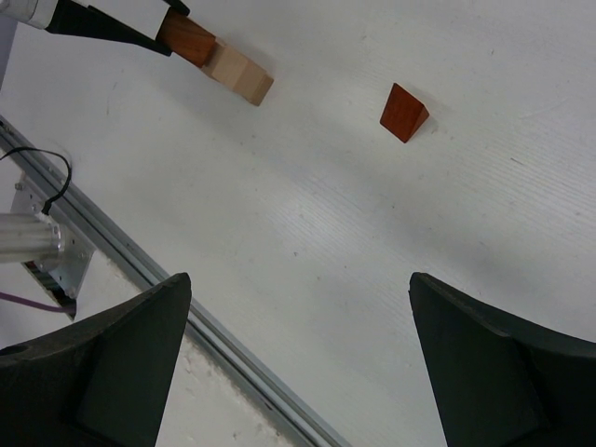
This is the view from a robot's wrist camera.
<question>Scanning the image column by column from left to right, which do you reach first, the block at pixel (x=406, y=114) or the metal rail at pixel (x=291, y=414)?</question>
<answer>the metal rail</answer>
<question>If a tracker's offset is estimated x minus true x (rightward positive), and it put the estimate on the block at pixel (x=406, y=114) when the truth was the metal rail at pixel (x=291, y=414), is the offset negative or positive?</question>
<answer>positive</answer>
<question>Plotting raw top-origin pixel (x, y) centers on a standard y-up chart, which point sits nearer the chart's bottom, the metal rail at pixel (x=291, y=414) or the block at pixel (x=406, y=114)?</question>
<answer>the block</answer>
